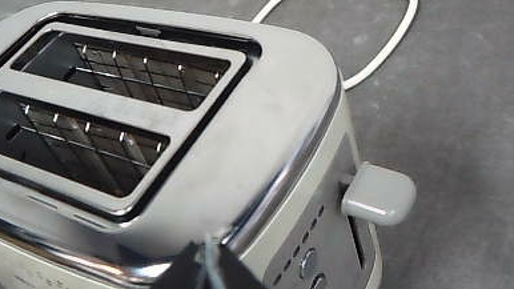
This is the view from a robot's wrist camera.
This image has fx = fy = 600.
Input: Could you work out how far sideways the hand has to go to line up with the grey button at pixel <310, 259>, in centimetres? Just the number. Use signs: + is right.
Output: 4.2
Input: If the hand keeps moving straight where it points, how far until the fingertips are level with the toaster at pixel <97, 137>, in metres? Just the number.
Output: 0.174
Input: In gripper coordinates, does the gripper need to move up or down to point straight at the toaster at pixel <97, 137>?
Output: down
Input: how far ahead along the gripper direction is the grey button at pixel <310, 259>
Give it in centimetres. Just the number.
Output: 11.4
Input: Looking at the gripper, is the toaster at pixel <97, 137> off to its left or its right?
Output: left
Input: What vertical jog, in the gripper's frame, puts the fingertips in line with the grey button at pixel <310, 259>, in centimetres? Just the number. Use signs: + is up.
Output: -7.5
